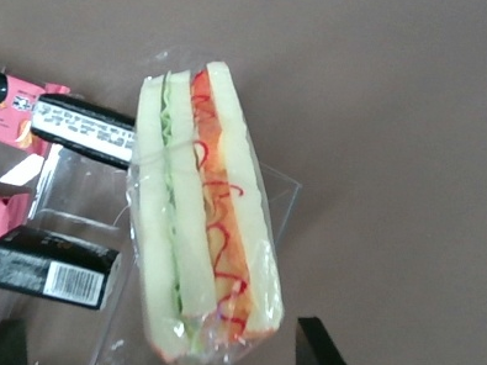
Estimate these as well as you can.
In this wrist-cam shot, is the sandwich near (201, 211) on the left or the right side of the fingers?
The side of the gripper that the sandwich near (201, 211) is on is the right.
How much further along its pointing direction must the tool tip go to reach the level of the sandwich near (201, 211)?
The fingertips would come level with the sandwich near (201, 211) after a forward move of 4.5 centimeters.
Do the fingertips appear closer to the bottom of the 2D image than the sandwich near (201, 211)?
Yes.
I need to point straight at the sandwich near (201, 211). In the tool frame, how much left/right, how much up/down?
To line the gripper up with the sandwich near (201, 211) in its own frame, it should move 1.2 centimeters to the right and 2.7 centimeters up.
